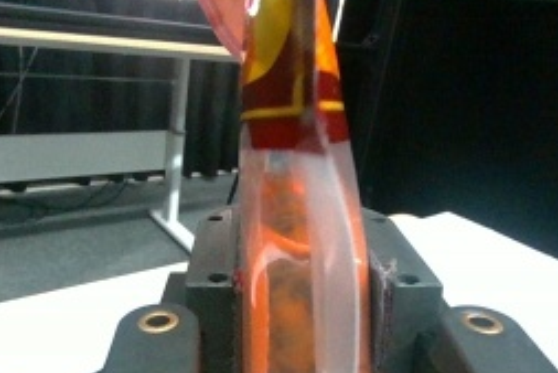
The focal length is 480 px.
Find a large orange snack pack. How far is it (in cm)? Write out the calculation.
Location: (303, 248)
Edge pixels: (241, 233), (363, 229)
Size in pixels = √((363 - 241)² + (233 - 229)²) = 122 px
Actual size ≈ 1.9 cm
Distance = focal length · actual size / size in pixels = 480 · 1.9 / 122 = 7.5 cm
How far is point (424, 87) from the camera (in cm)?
142.1
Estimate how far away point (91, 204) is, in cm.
208.5
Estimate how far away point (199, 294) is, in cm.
7.9
